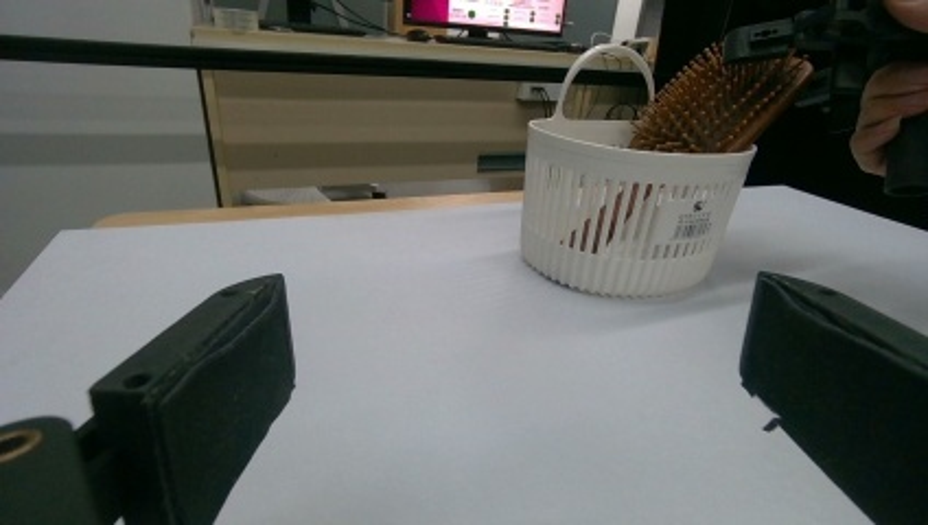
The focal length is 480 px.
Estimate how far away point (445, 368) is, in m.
0.246
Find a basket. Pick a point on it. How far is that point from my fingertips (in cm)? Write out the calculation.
Where the fingertips would meet: at (505, 294), depth ≈ 11.4 cm
Basket: at (627, 208), depth ≈ 29.4 cm
Ahead = object depth − fingertip depth = 29.4 − 11.4 = 18.0 cm
Right of the fingertips ≈ 9.1 cm
Down from the fingertips ≈ -4.1 cm
Distance = √(ahead² + right² + down²) = √(18.0² + 9.1² + (-4.1)²) = 20.6 cm
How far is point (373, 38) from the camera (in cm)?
140.0
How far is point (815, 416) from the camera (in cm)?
7.6
